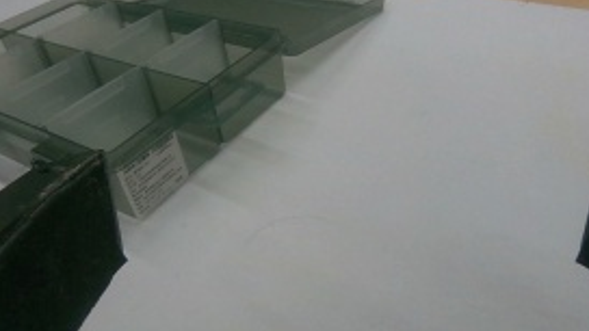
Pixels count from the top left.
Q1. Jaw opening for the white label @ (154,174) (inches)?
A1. Just about 1.3 inches.

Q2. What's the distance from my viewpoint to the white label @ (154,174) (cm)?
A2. I'd say 22.2 centimeters.

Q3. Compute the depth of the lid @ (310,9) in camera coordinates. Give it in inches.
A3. The depth is 15.5 inches.

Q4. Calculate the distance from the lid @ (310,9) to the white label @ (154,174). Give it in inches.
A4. Around 9.1 inches.

